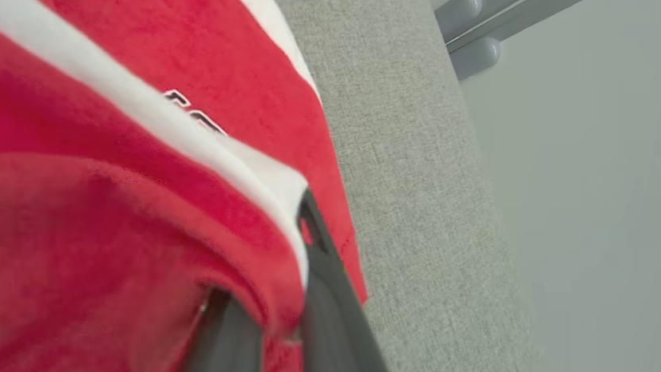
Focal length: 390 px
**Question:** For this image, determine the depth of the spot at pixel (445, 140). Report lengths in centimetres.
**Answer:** About 23.0cm

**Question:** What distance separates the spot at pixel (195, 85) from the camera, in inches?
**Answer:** About 4.9in

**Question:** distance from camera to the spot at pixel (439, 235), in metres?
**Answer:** About 0.209m

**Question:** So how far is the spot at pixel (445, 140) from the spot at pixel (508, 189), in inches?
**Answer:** About 15.5in

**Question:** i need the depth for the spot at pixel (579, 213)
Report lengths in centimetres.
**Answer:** About 52.4cm

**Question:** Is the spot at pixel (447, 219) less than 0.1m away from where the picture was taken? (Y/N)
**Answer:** N

